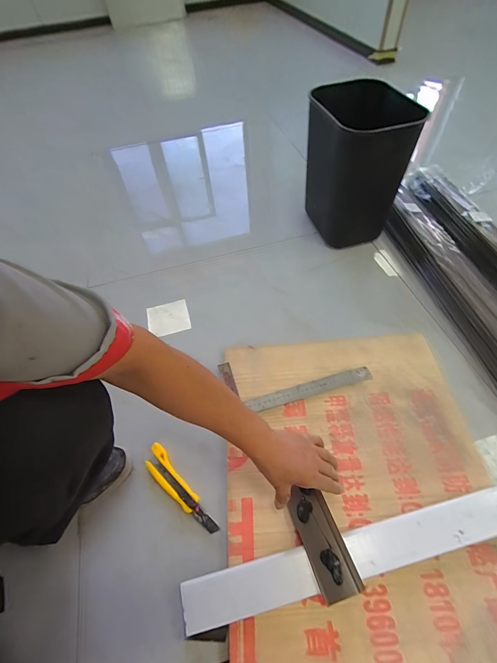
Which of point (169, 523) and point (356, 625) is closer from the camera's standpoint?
point (356, 625)

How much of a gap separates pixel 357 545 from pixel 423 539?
100 millimetres

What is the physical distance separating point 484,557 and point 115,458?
61.3 centimetres

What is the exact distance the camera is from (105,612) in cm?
46.2

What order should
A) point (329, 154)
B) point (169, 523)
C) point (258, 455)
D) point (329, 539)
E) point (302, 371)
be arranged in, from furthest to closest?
point (329, 154), point (302, 371), point (169, 523), point (329, 539), point (258, 455)

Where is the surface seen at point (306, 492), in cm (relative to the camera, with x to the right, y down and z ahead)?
(9.6, 26.7, 51.6)

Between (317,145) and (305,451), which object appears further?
(317,145)

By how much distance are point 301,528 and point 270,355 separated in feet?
1.066

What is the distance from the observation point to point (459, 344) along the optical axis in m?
0.673

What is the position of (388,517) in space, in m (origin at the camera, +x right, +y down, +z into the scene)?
(0.227, 0.300, 0.504)

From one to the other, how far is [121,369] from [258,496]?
0.358 metres

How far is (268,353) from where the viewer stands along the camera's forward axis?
68.8 cm

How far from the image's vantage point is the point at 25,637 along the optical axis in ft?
1.473

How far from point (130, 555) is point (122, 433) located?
21.5 cm

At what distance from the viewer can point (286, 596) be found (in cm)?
44.1

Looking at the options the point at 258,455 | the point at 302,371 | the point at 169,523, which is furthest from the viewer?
the point at 302,371

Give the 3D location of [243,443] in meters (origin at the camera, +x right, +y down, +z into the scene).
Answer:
(-0.007, 0.148, 0.411)

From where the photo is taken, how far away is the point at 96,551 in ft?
1.685

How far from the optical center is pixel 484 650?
0.413 meters

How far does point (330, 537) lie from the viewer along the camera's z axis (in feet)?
1.567

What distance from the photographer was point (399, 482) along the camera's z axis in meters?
0.534
